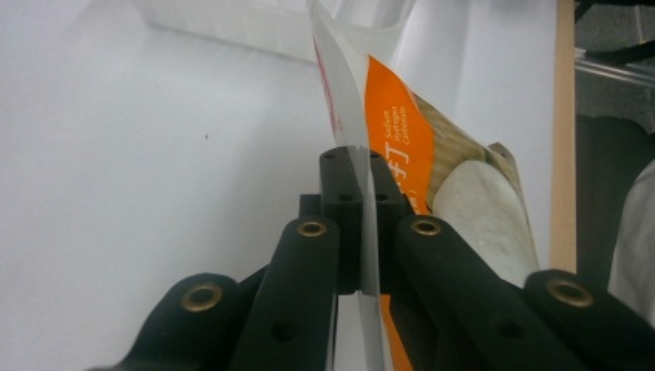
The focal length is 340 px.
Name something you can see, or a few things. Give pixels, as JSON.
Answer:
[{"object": "bag", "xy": [402, 147]}]

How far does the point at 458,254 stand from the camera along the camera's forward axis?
0.068 meters

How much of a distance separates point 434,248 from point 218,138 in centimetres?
20.4

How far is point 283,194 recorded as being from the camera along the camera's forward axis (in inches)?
8.82

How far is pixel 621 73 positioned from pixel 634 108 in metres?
0.151

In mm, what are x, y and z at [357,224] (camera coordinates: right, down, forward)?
(8, 10, 86)

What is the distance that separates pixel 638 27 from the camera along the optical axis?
3.929ft

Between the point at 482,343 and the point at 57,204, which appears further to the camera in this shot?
the point at 57,204

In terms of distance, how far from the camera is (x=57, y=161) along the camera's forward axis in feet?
0.758

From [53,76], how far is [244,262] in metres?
0.223

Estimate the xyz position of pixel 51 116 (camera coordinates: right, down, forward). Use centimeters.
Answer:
(-20.6, -5.2, 24.8)

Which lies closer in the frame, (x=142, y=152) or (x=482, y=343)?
(x=482, y=343)

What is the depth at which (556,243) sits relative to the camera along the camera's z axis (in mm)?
214

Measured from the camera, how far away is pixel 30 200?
8.60 inches

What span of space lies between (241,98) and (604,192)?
1.066 feet

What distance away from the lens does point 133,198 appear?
0.221 meters

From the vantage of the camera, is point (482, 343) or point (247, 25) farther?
point (247, 25)

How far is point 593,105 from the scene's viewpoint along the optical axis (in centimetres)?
104.9
